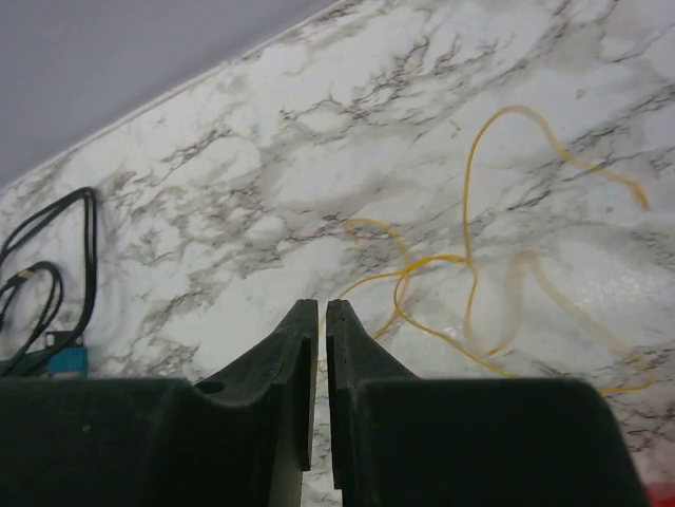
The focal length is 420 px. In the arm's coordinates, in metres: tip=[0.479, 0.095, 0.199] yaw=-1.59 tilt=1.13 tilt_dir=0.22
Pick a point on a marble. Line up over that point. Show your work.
Marble: at (230, 185)
Going straight down, the gripper lands at: (441, 326)
Gap right in the picture ≈ -0.202 m
Gap up in the picture ≈ 0.145 m
Picture right, in the arm's axes = (cos(yaw), sin(yaw)) = (cos(-1.59), sin(-1.59)) = (-0.019, -1.000)
Picture up, in the arm's axes = (-sin(yaw), cos(yaw)) = (1.000, -0.019)
Move = gap right * picture right + gap up * picture up = -0.202 * (-0.019, -1.000) + 0.145 * (1.000, -0.019) = (0.149, 0.199) m
Goal = tip + move = (0.479, 0.095) + (0.149, 0.199) = (0.628, 0.294) m
Distance to move = sqrt(0.149^2 + 0.199^2) = 0.249 m
Lined up already (within 0.02 m)? 0.249 >= 0.02, so no
